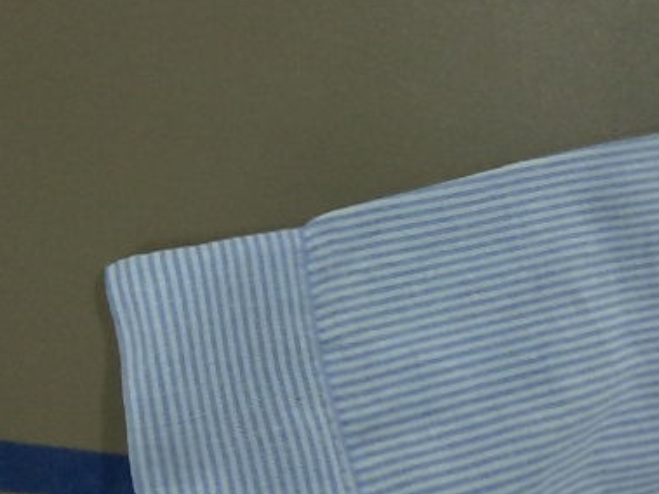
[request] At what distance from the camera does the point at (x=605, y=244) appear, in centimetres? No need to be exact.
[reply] 20
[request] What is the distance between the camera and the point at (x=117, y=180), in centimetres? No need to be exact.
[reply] 17
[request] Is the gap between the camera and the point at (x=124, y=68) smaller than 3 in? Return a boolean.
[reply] false
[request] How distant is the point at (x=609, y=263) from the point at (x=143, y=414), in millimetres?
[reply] 116
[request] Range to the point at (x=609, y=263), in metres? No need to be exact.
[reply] 0.20
